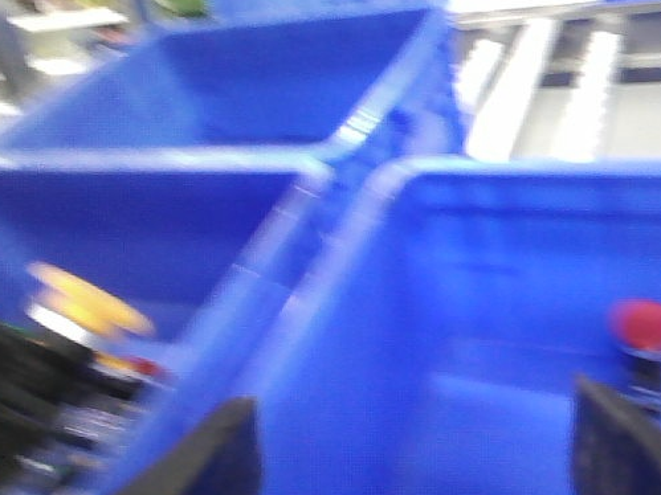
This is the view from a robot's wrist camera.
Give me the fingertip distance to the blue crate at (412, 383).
The Euclidean distance from the gripper fingertips to the blue crate at (412, 383) is 31.5 cm.
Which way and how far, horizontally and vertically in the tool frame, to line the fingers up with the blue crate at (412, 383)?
In the end effector's frame, pointing the fingers straight at the blue crate at (412, 383) calls for a shift of 0.4 cm to the right and 15.5 cm down.
